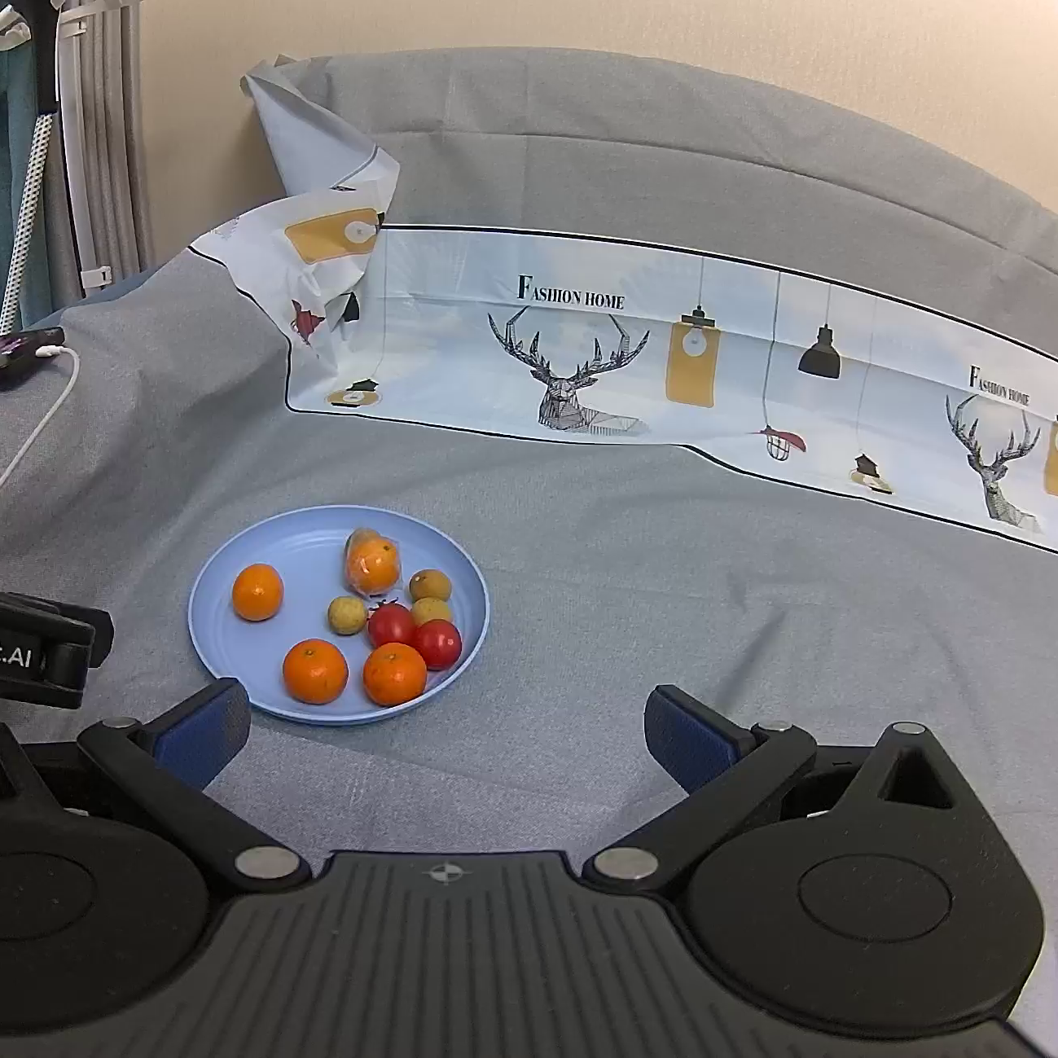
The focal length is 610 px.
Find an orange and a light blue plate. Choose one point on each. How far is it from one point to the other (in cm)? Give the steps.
Orange: at (312, 666), depth ≈ 33.4 cm
Light blue plate: at (302, 545), depth ≈ 44.7 cm
Offset in the image plane ≈ 7.5 cm
Depth offset = 44.7 − 33.4 = 11.3 cm
Total distance = √(offset in the image plane² + depth offset²) = √(7.5² + 11.3²) = 13.6 cm
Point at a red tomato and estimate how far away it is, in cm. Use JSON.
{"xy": [438, 640], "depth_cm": 35.9}
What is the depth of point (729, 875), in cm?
5.2
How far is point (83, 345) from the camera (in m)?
0.378
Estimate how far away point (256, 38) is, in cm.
68.2
